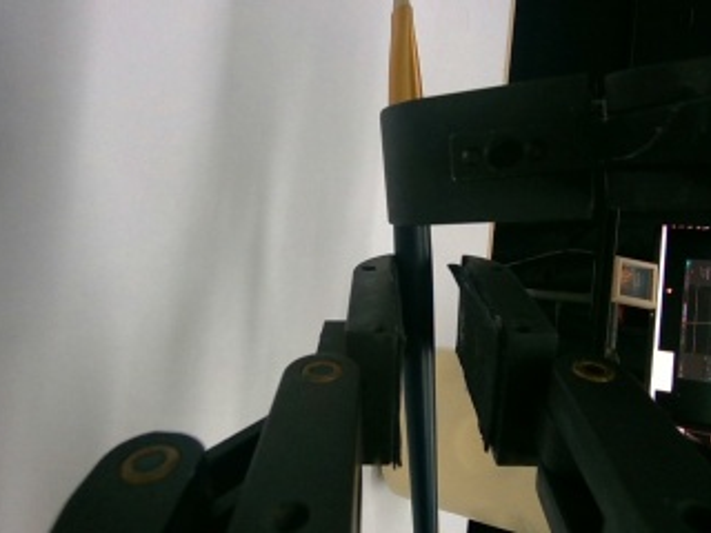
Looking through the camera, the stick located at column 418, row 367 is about 9.2 centimetres away.
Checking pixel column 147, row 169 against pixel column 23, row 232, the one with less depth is pixel column 23, row 232.
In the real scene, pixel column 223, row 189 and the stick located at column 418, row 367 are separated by 9.6 centimetres, point to point.
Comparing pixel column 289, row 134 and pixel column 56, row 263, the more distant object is pixel column 289, row 134.
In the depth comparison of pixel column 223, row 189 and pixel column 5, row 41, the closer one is pixel column 5, row 41.
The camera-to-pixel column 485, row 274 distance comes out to 9.3 centimetres.
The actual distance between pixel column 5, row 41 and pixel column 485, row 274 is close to 10.9 centimetres.
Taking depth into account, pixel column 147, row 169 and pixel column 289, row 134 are 6.5 centimetres apart.
